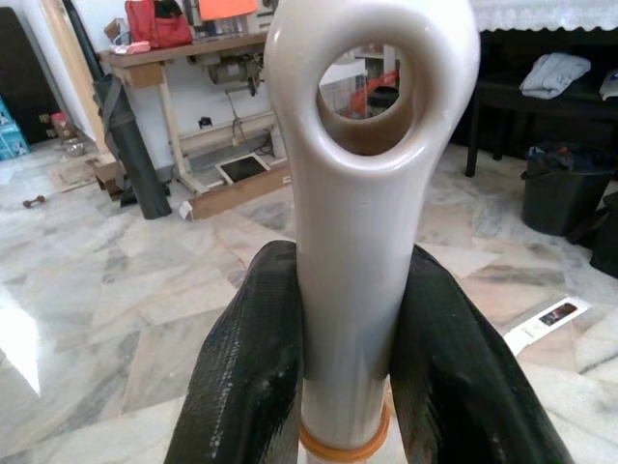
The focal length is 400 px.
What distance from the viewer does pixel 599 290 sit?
1.167m

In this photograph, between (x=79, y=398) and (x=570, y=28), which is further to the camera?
(x=570, y=28)

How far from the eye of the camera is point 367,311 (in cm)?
6.9

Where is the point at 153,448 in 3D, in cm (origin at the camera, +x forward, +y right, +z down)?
(88.5, -36.2, 49.7)

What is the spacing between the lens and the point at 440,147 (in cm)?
6.2

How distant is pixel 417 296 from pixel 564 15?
5.563 feet

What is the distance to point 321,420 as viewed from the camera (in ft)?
0.297

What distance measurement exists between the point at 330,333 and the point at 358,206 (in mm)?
27

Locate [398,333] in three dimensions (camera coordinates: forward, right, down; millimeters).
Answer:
(77, 17, 20)

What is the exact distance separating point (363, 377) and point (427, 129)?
51mm

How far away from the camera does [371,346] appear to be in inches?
2.96

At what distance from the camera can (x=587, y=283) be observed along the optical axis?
3.934 feet

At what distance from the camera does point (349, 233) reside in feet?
0.202

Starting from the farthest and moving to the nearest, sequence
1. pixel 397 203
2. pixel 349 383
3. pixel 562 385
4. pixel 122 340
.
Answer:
1. pixel 122 340
2. pixel 562 385
3. pixel 349 383
4. pixel 397 203

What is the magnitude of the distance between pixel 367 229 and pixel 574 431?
3.422ft

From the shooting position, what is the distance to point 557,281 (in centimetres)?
121.5

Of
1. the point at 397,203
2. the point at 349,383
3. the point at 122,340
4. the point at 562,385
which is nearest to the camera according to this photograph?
the point at 397,203

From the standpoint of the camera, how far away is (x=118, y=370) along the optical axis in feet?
3.532

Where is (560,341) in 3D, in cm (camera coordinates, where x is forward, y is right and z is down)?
(102.3, 65.3, 29.5)

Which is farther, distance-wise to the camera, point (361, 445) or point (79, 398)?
point (79, 398)

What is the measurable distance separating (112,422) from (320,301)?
1.104 metres

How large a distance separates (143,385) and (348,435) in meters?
1.103

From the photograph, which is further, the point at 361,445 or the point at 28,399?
the point at 28,399
